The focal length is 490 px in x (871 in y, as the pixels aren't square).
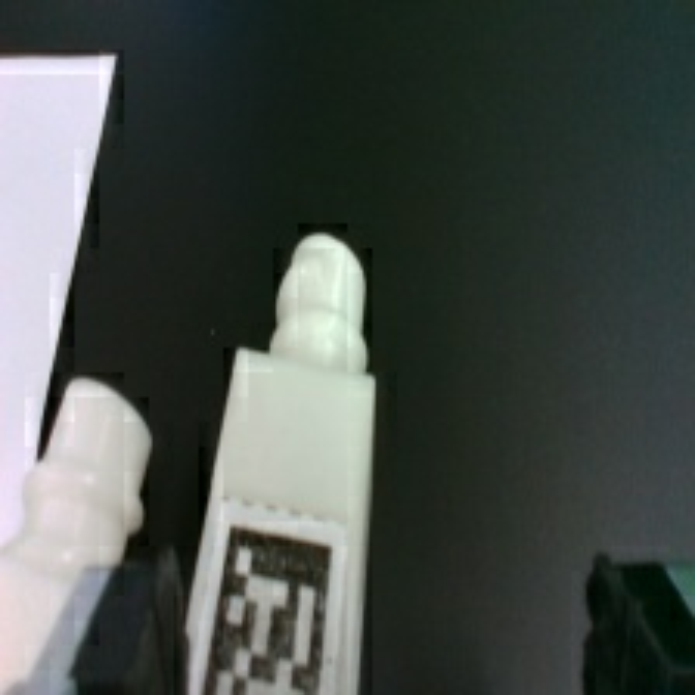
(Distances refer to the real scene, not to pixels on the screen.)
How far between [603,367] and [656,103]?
77 mm

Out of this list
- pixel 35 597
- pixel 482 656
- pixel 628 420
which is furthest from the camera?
pixel 628 420

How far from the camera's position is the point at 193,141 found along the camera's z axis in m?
0.171

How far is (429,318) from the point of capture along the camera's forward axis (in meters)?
0.148

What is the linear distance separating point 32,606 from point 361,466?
0.201 feet

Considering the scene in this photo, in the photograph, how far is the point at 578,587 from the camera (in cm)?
12.2

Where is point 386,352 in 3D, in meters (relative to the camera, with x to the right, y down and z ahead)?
(0.010, 0.002, 0.143)

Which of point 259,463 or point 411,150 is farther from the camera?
point 411,150

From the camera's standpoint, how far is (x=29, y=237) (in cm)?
15.5

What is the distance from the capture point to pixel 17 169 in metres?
0.165

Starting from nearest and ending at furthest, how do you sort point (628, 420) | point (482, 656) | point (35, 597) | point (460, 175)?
1. point (35, 597)
2. point (482, 656)
3. point (628, 420)
4. point (460, 175)

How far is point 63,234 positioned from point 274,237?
67 mm

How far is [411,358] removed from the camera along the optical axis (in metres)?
0.143

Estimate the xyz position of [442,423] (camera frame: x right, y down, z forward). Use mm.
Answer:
(25, 13, 136)

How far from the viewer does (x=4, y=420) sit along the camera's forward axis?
134mm

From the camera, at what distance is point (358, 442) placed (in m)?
0.099

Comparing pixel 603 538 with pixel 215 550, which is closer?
pixel 215 550

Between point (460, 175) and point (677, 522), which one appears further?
point (460, 175)

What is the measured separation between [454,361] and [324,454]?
0.058 m

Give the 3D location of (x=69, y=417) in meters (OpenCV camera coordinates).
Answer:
(-0.064, 0.010, 0.111)

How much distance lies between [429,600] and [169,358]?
3.22 inches

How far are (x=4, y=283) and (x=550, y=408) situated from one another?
16.3cm

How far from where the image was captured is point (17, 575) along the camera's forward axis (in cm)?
9.1
